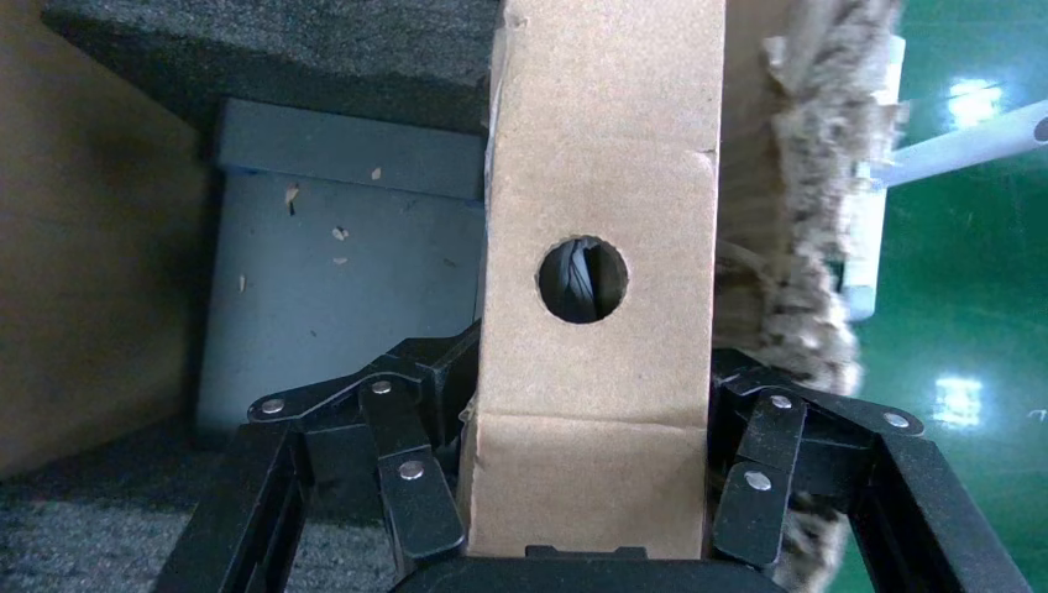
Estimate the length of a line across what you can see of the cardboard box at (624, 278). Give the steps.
Actual size ~ 4.8 cm
Endpoints: (488, 272), (711, 282)
Size in the image = sqrt((711 - 488)**2 + (282 - 272)**2) = 223 px
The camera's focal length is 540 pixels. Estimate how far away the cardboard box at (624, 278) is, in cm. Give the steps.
Depth = focal length * actual size / size in the image = 540 * 4.8 / 223 = 11.6 cm
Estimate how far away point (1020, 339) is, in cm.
110.1
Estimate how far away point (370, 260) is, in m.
0.337
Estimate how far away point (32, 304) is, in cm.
25.5
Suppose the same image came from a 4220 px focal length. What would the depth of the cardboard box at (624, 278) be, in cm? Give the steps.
Depth = focal length * actual size / size in the image = 4220 * 4.8 / 223 = 90.8 cm
